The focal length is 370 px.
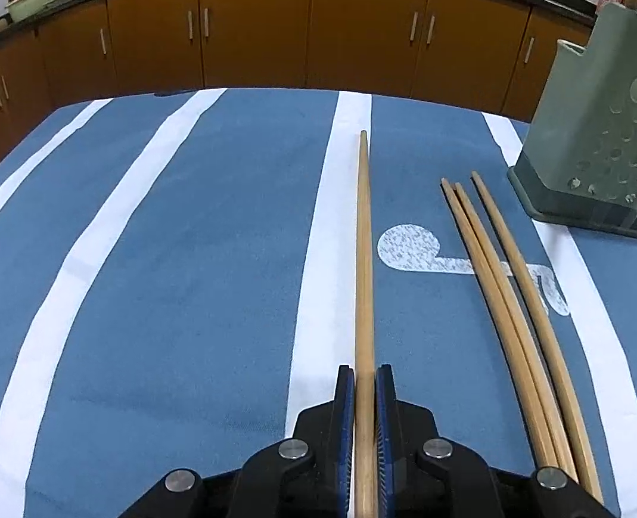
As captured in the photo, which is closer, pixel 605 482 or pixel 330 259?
pixel 605 482

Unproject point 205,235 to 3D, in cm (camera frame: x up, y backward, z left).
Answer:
(1.2, -17.9, 5.7)

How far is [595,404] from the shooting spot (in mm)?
116

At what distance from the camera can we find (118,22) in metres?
0.997

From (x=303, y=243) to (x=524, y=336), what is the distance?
0.109 m

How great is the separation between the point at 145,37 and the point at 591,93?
1415 millimetres

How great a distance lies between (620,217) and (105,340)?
0.308 m

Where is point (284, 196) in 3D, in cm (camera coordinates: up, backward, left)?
(3.4, -20.1, 1.9)

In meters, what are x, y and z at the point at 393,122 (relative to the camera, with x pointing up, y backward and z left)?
(0.107, -0.270, -0.056)

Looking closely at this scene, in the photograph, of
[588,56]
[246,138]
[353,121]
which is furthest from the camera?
[353,121]

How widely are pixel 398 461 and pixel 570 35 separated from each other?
1.546 m

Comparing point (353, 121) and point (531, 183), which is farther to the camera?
point (353, 121)

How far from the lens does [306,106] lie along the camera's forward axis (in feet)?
0.920

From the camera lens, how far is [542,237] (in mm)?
189

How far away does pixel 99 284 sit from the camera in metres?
0.156

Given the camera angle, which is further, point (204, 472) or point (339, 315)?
point (339, 315)

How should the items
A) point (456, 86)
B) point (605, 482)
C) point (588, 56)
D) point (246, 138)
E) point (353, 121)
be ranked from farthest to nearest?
point (456, 86), point (353, 121), point (246, 138), point (588, 56), point (605, 482)

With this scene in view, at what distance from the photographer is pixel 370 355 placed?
131 mm

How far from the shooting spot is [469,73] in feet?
3.763

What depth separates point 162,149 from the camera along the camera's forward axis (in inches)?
9.34

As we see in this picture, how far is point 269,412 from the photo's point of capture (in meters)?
0.120

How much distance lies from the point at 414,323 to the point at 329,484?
0.091 metres

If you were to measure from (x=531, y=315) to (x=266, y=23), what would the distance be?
1263 mm
